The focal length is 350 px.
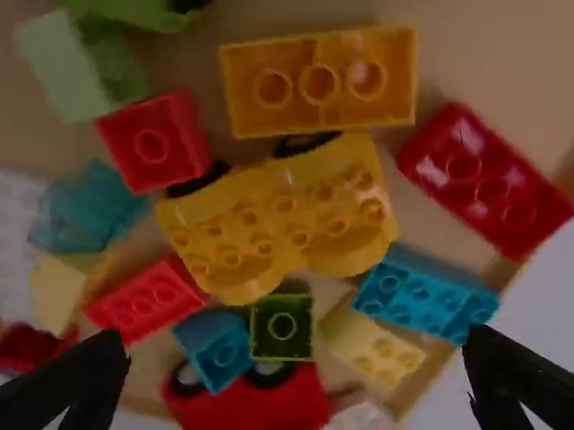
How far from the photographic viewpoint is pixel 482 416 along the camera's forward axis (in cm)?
8.6

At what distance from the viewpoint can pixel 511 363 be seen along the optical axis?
74 mm

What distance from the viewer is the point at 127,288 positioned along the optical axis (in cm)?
18.2

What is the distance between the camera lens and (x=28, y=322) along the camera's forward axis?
204 millimetres

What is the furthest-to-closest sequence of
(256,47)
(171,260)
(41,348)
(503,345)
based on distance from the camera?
(41,348) > (171,260) > (256,47) > (503,345)

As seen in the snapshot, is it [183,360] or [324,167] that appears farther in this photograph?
[183,360]

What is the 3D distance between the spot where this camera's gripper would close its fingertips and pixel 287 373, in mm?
107

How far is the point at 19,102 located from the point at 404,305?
0.638 ft

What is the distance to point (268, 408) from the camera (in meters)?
0.198

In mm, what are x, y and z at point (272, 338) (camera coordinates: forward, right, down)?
(177, -11, 61)

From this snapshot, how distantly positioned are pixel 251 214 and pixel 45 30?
0.298ft

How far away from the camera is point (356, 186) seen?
13.5 centimetres

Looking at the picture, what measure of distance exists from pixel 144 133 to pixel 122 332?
0.125m

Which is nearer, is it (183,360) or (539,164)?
(539,164)

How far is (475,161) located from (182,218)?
0.374 ft

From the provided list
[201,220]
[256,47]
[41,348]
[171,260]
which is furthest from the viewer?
[41,348]

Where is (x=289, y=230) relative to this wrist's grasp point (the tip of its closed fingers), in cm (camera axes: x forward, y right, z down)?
(5.2, -0.3, -2.9)

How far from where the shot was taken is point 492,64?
0.133m

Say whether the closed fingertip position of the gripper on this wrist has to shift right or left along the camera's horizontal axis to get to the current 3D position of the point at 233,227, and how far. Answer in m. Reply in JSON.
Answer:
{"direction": "left", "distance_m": 0.026}

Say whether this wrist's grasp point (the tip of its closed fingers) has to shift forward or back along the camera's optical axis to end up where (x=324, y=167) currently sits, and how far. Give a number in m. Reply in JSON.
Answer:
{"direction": "forward", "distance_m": 0.038}

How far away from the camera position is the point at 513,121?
14.2 cm

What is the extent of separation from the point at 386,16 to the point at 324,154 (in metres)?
0.056

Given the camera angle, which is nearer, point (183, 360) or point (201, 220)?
point (201, 220)

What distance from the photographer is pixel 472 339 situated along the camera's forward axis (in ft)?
0.299

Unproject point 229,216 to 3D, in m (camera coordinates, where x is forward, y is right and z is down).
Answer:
(0.143, -0.027, -0.001)

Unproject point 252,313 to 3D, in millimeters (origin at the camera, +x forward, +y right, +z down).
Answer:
(176, -21, 48)

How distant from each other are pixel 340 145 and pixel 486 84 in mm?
65
